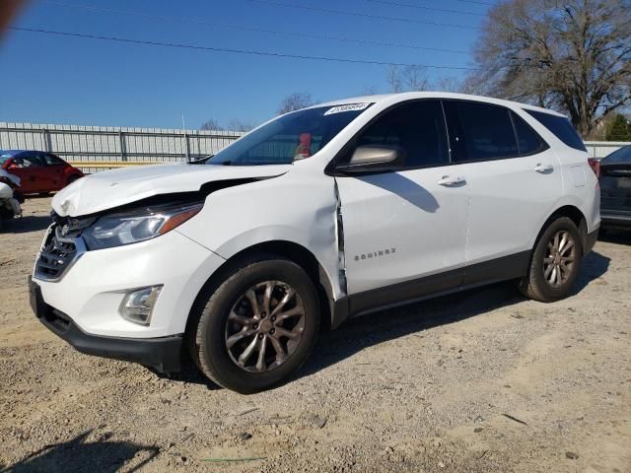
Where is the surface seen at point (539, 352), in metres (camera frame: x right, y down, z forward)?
(1.59, 0.82, 3.75)

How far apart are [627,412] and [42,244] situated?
12.0 feet

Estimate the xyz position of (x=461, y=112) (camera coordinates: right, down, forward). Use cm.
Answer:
(116, -98, 420)

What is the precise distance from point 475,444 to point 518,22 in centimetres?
4769

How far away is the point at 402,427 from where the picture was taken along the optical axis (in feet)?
9.12

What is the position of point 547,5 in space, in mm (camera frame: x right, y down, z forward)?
(18764, -18685, 42781)

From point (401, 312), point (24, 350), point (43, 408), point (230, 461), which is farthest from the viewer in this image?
point (401, 312)

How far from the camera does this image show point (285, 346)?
3219mm

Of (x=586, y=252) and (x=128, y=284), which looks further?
(x=586, y=252)

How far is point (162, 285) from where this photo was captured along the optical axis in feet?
9.00

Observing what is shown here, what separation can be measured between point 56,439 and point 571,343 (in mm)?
3436

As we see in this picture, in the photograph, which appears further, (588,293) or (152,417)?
(588,293)

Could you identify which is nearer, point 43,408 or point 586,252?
point 43,408

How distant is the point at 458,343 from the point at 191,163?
99.0 inches

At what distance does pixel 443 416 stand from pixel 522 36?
4765 cm

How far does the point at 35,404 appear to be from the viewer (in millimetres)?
3014

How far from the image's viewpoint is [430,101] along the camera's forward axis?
13.3 ft

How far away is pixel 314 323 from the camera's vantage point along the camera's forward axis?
3273 mm

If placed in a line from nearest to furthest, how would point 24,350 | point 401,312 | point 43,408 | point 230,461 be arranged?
point 230,461 < point 43,408 < point 24,350 < point 401,312

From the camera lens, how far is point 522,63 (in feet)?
145

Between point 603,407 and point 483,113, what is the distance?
2.45m

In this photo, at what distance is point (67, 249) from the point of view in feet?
9.81

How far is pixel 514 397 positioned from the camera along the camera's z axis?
3.09 meters
